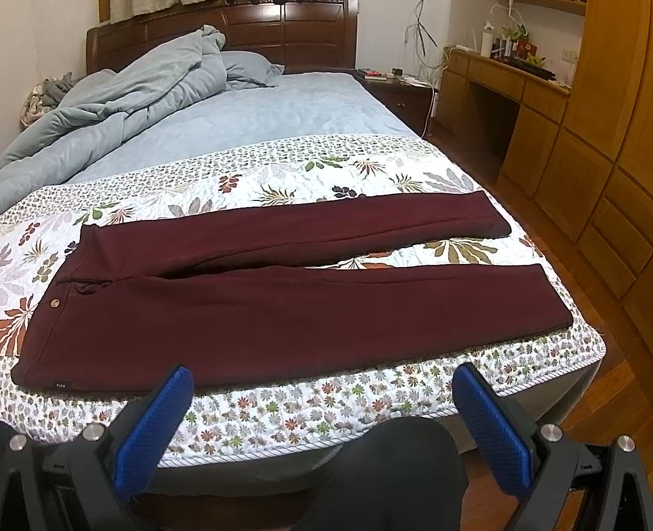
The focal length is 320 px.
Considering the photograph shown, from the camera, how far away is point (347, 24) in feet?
5.236

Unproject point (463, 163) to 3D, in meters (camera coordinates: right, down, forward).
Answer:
(0.930, -0.701, 1.923)

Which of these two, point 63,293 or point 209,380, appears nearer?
point 209,380

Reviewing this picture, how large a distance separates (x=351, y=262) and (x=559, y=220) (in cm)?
141.7

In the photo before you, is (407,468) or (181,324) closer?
(407,468)

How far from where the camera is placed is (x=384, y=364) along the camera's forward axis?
36.5 cm

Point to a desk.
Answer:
(535, 144)

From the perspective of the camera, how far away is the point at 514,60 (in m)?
1.536

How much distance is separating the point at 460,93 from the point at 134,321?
2.331 meters

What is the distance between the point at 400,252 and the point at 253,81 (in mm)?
1376

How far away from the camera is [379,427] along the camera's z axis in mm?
301

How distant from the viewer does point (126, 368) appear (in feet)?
1.072

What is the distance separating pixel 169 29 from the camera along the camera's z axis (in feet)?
4.535

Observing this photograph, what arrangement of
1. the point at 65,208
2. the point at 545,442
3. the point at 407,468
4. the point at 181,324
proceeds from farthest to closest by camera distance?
the point at 65,208
the point at 181,324
the point at 407,468
the point at 545,442

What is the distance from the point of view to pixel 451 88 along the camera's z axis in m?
1.931

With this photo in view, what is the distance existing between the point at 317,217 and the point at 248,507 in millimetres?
689

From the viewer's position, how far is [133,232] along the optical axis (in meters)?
0.519

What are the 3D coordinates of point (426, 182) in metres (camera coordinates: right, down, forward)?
(0.227, -0.191, 0.675)
